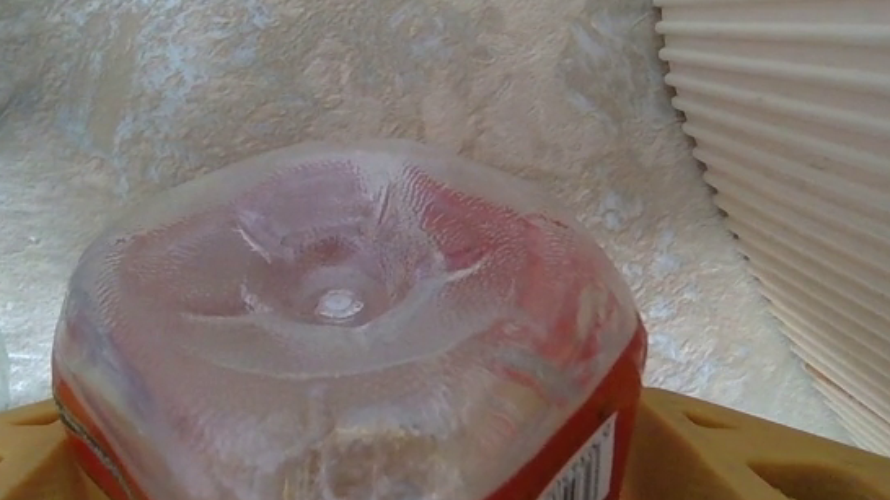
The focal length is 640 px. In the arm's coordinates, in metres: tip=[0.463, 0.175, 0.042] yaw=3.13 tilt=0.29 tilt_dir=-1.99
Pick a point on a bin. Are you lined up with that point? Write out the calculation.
Bin: pixel (797, 124)
Where the gripper would land: (357, 335)
Error right in the image ≈ 0.057 m
Error up in the image ≈ 0.043 m
Image right, in the arm's axes = (cos(yaw), sin(yaw)) = (cos(3.13), sin(3.13)) = (-1.000, 0.012)
Image up, in the arm's axes = (-sin(yaw), cos(yaw)) = (-0.012, -1.000)
Move = error right · image right + error up · image up = 0.057 · (-1.000, 0.012) + 0.043 · (-0.012, -1.000) = (-0.058, -0.042) m
Goal = tip + move = (0.463, 0.175) + (-0.058, -0.042) = (0.405, 0.133) m
Length of the move = √((-0.058)² + (-0.042)²) = 0.072 m
Lined up (within 0.02 m)? 0.072 ≥ 0.02, so no
